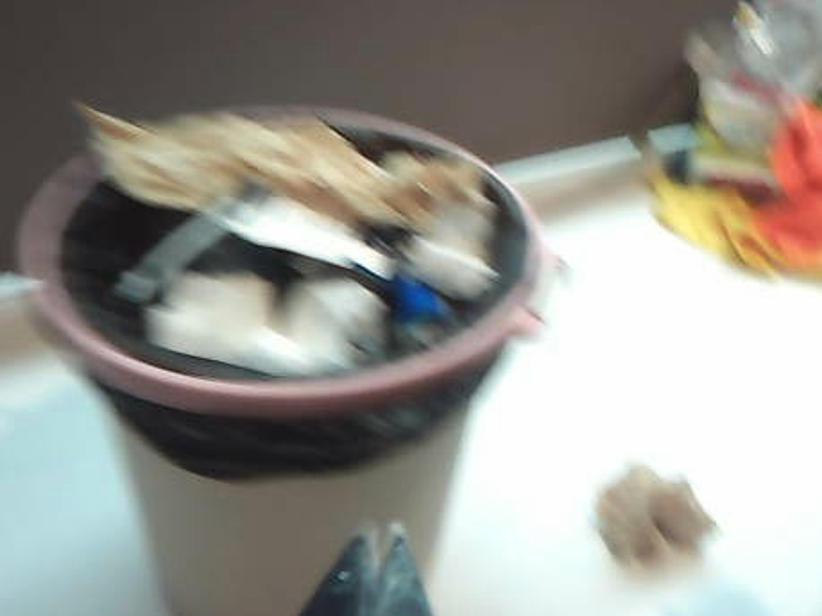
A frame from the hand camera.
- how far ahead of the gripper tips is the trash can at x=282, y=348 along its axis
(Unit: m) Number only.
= 0.247
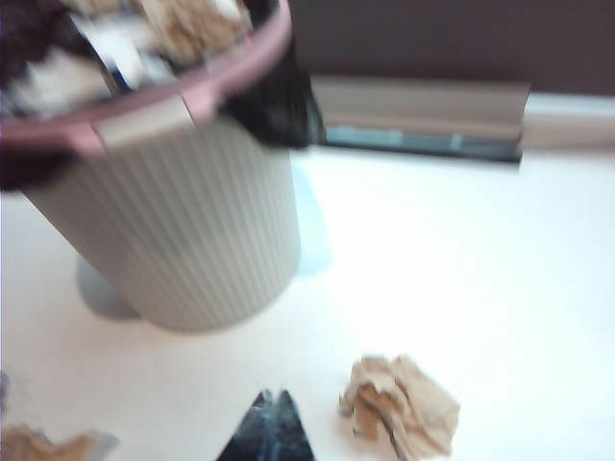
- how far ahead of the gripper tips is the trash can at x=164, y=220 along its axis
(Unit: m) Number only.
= 0.189
